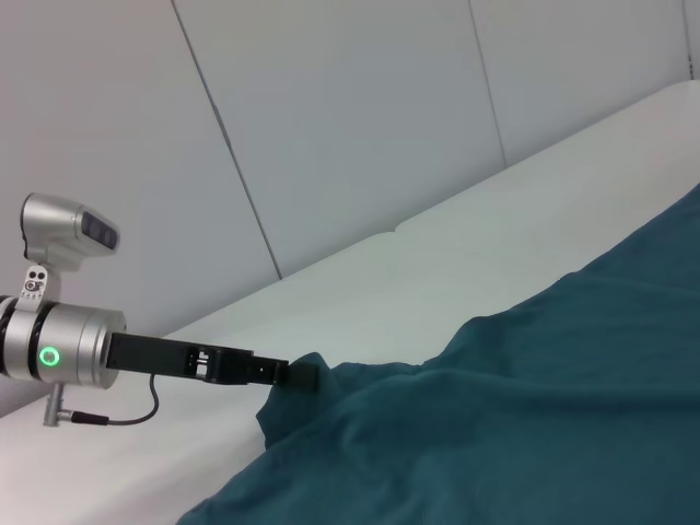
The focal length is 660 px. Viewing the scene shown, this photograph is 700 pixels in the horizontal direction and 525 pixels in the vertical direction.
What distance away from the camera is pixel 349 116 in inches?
34.26

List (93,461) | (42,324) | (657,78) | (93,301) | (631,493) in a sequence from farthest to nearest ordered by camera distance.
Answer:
(657,78) > (93,301) > (93,461) > (42,324) > (631,493)

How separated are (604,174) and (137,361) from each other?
61.3 cm

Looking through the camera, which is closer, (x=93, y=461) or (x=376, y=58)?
(x=93, y=461)

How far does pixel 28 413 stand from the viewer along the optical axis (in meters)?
0.735

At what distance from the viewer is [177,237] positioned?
0.812 m

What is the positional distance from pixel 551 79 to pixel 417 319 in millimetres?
543

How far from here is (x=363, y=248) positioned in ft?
2.832

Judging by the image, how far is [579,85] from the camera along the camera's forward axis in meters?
1.018

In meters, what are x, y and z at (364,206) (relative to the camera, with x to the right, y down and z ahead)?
(0.011, -0.081, 0.912)

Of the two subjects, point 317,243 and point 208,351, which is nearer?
point 208,351

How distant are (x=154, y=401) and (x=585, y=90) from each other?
777 millimetres

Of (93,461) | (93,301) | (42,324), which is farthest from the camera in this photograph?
(93,301)

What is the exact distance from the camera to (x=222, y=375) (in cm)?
45.6

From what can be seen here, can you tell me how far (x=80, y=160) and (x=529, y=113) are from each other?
0.628 meters

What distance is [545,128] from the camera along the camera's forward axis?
1012 mm

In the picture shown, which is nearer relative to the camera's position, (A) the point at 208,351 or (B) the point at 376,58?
(A) the point at 208,351

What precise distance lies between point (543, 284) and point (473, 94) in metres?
0.421

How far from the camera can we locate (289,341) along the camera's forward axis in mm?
682

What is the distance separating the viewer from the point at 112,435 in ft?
2.031

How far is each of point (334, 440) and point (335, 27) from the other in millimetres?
561

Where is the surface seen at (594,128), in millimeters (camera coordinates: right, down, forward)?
(359, -206, 1008)

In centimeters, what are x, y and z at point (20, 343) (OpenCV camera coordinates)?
(-21.0, 4.9, 41.8)
